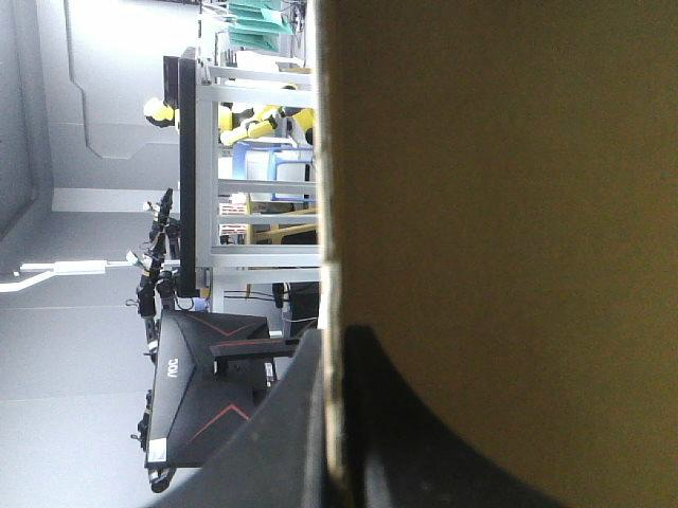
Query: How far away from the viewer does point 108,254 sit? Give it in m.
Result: Around 4.801 meters.
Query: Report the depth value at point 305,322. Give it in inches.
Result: The depth is 104.8 inches.
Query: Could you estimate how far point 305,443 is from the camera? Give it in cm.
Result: Around 7.2 centimeters.
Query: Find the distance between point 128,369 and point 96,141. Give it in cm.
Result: Straight line: 269.3 centimeters.
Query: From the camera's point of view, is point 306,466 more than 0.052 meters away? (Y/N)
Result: Y
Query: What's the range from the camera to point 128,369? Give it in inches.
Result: Approximately 141.7 inches.
